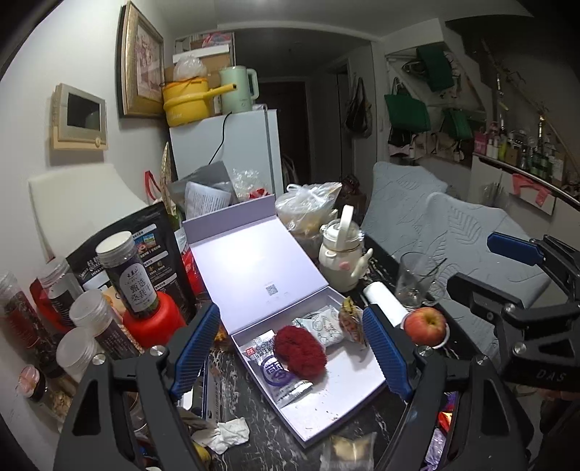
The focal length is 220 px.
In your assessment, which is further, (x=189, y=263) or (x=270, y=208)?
(x=270, y=208)

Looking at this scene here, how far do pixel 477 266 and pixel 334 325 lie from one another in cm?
42.2

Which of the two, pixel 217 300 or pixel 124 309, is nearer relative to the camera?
pixel 124 309

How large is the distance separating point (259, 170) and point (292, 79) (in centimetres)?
316.6

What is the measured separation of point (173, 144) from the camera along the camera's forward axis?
2.796 feet

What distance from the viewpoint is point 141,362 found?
0.205 feet

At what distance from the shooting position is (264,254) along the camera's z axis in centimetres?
47.3

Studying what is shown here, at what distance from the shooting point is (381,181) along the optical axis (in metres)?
0.97

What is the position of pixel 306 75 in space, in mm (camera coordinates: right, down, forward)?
(299, -2910, 3013)

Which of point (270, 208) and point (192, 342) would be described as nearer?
point (192, 342)

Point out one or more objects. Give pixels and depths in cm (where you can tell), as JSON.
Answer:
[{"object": "glass", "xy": [413, 279]}, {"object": "open lilac box", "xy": [337, 402], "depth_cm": 28.1}, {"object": "white patterned pouch", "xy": [321, 328], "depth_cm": 36.8}, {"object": "snack bag", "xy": [351, 321], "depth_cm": 34.1}, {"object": "silver-purple packet", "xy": [272, 370], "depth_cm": 30.6}, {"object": "small bowl", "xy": [446, 337], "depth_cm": 29.4}]

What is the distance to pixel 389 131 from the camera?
1.67 m

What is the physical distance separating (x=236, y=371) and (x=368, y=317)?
1.102 feet

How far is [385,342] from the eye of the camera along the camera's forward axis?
0.272 ft

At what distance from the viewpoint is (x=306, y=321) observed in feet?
1.26

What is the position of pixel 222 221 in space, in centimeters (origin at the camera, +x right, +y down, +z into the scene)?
(-14.7, -5.3, 47.6)

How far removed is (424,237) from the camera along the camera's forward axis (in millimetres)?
579

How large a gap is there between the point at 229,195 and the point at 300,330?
0.40 metres
